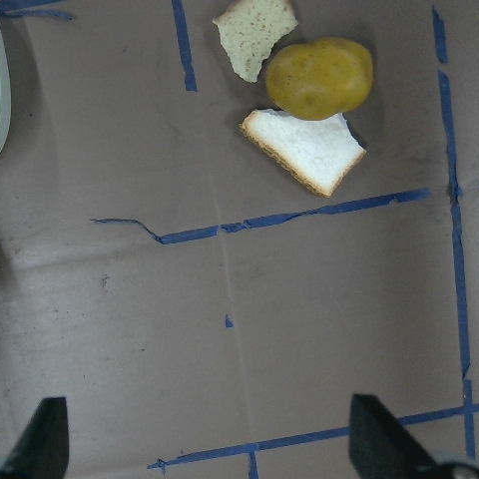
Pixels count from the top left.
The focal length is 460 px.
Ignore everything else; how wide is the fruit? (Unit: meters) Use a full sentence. To fit around the fruit, the fingers should spread 0.064 m.
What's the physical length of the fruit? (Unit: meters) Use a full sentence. Judging from the image, the fruit is about 0.091 m long.
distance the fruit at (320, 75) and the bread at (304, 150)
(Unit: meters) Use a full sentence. The distance of the fruit from the bread is about 0.073 m.
